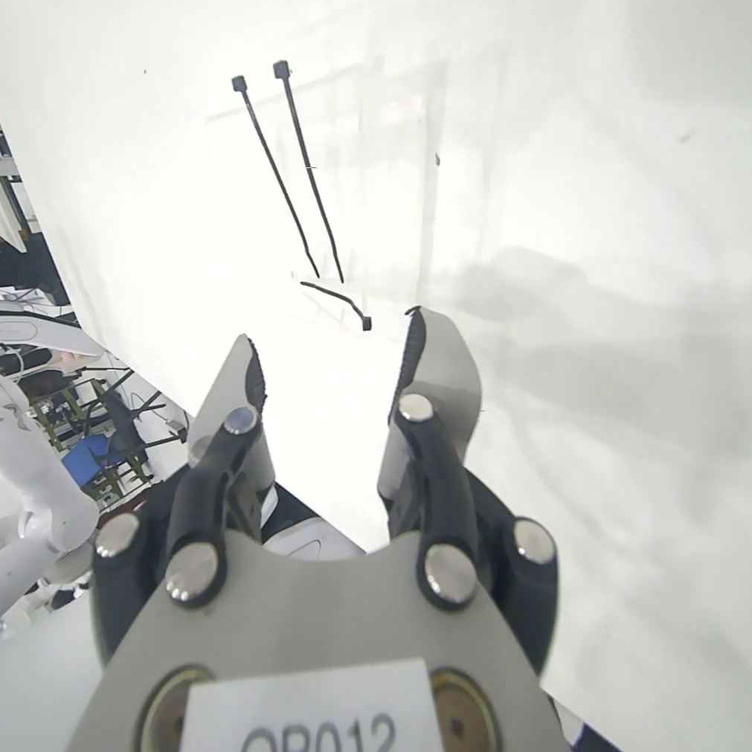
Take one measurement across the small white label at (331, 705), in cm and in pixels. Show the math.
Real size ≈ 3.2 cm
Endpoints: (187, 705), (433, 705)
Apparent size = 433 − 187 = 246 px
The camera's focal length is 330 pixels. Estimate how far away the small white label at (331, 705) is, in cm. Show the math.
Depth = focal length × real size ÷ apparent size = 330 × 3.2 ÷ 246 = 4.3 cm
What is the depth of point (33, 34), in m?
0.32
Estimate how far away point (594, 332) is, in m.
0.12
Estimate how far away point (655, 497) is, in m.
0.12
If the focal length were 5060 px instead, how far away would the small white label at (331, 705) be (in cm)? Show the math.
Depth = focal length × real size ÷ apparent size = 5060 × 3.2 ÷ 246 = 65.8 cm
